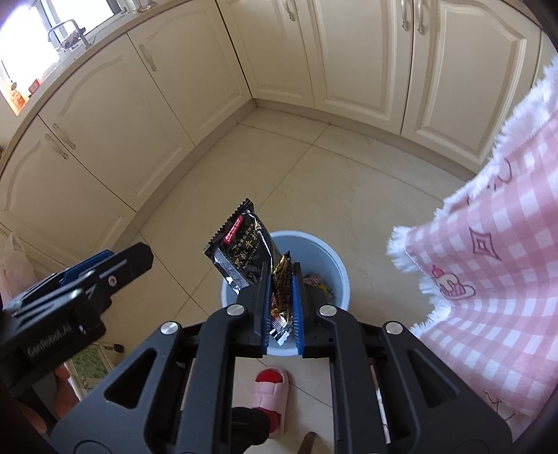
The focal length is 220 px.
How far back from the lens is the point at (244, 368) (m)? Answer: 0.526 m
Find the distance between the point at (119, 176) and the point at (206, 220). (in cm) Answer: 43.7 cm
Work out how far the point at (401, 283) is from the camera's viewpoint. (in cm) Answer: 55.6 cm
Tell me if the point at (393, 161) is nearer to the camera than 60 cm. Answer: no
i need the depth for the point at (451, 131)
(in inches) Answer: 21.3 in
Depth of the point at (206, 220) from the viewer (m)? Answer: 0.833 m
